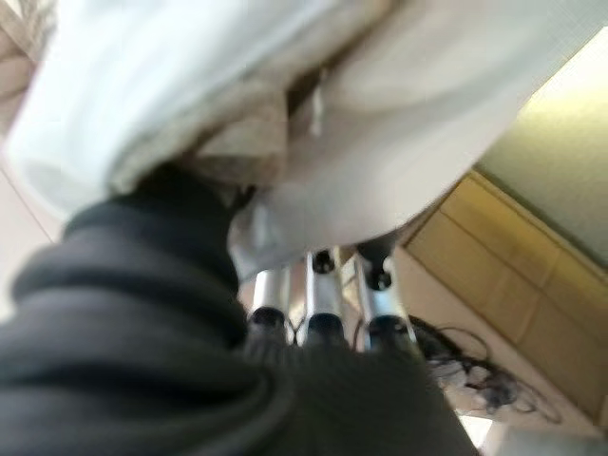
the spot at (492, 392) vs the spot at (553, 389) depth delta = 0.098 m
the spot at (502, 160) distance from viewpoint = 0.629 m
lens-to-spot at (467, 186) distance = 0.598 m
camera depth of the spot at (506, 324) = 0.497 m
depth of the spot at (511, 264) = 0.543 m
camera-to-spot at (511, 268) distance = 0.540 m
